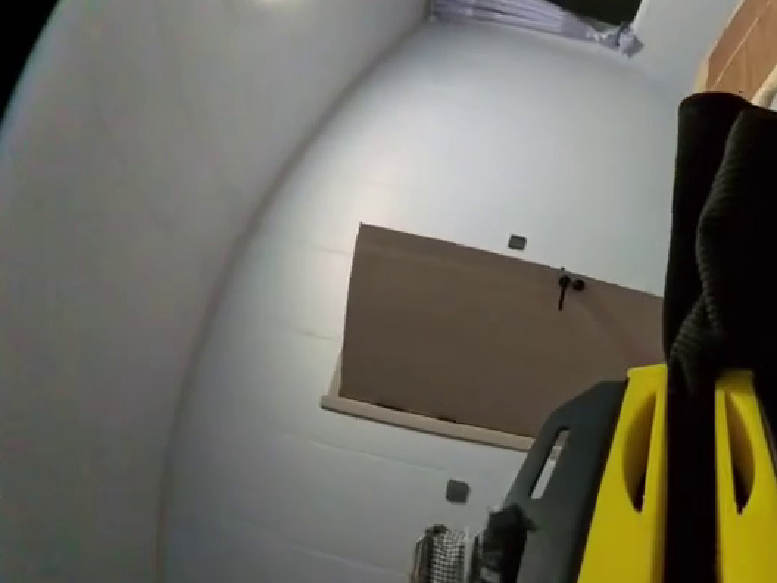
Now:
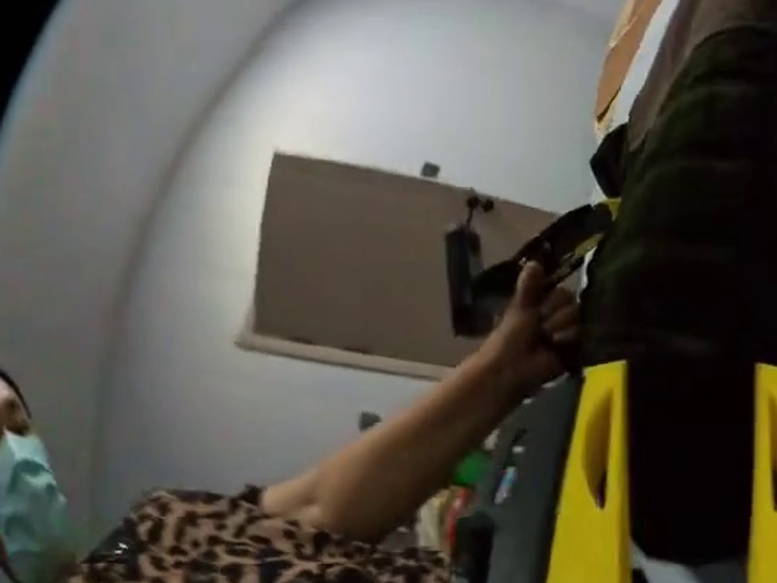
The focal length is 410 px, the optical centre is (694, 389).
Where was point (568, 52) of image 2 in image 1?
[643, 120]
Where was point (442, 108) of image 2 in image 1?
[524, 179]
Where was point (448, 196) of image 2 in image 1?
[538, 274]
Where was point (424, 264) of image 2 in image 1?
[516, 341]
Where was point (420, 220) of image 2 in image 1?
[510, 297]
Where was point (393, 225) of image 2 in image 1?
[485, 303]
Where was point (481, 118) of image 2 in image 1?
[563, 189]
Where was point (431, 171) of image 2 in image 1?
[518, 244]
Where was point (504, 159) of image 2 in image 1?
[587, 231]
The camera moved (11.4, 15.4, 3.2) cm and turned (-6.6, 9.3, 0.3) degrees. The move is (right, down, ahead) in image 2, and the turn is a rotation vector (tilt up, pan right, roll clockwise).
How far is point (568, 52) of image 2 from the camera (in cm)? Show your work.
Same point in image 1: (643, 120)
Lens distortion: too large to triangulate
Depth by eye ≈ 250.4 cm
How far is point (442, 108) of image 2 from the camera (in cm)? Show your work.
Same point in image 1: (524, 179)
Lens distortion: too large to triangulate
Depth by eye ≈ 203.9 cm
